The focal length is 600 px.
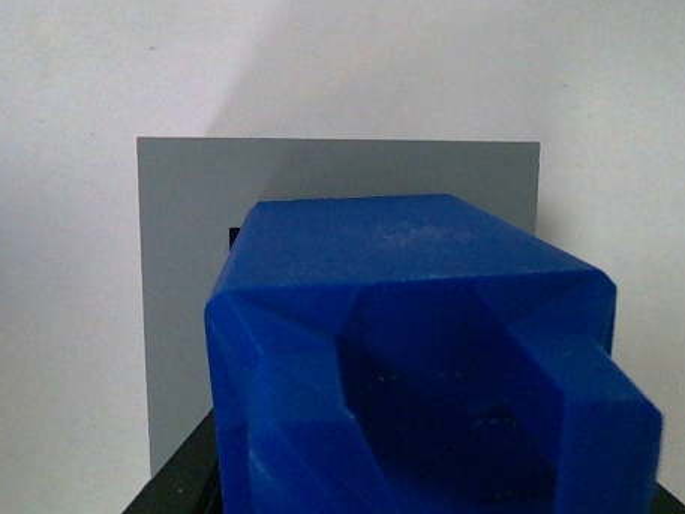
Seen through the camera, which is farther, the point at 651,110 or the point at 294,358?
the point at 651,110

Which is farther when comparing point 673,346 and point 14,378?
point 673,346

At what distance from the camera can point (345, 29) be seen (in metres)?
0.211

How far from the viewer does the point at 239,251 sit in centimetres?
8.4

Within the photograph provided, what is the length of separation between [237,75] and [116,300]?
90mm

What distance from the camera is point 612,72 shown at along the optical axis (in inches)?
8.79

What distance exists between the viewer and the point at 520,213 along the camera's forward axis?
138 millimetres

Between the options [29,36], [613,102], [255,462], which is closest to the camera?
[255,462]

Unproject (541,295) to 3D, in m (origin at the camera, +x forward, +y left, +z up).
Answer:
(0.067, -0.022, -0.004)

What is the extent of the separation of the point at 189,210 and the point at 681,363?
204mm

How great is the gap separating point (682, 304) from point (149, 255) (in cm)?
20.4

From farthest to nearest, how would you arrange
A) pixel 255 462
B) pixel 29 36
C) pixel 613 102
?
pixel 613 102 → pixel 29 36 → pixel 255 462

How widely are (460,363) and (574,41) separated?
0.192m

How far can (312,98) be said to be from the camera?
21.1 cm

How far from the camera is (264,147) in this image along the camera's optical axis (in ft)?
0.417

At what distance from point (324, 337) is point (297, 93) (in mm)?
162

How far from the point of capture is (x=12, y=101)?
200 millimetres

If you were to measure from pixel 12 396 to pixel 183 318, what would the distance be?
118mm

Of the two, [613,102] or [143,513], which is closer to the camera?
[143,513]

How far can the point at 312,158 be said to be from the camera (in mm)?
129

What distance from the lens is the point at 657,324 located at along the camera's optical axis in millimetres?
233

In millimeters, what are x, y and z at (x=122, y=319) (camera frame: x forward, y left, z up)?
(211, 79, -23)

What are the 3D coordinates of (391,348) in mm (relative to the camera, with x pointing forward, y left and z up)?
(67, -5, -10)
